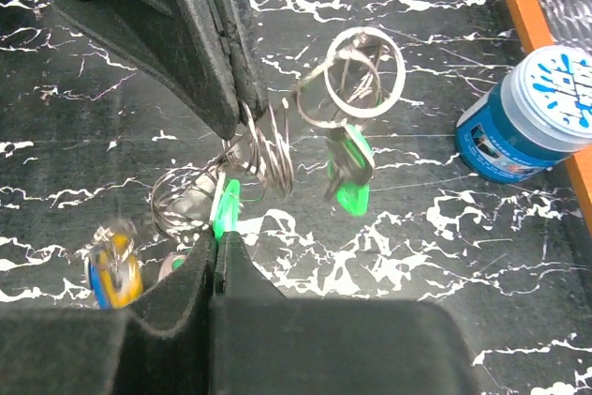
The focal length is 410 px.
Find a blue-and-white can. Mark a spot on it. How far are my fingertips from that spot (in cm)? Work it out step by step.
Where the fingertips would meet: at (219, 240), depth ≈ 14.9 cm
Blue-and-white can: at (553, 110), depth ≈ 22.9 cm
Ahead = object depth − fingertip depth = 22.9 − 14.9 = 8.0 cm
Right of the fingertips ≈ 18.6 cm
Down from the fingertips ≈ -6.4 cm
Distance = √(ahead² + right² + down²) = √(8.0² + 18.6² + (-6.4)²) = 21.2 cm
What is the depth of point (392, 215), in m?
0.273
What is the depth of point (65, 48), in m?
0.298
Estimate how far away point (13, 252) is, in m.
0.244
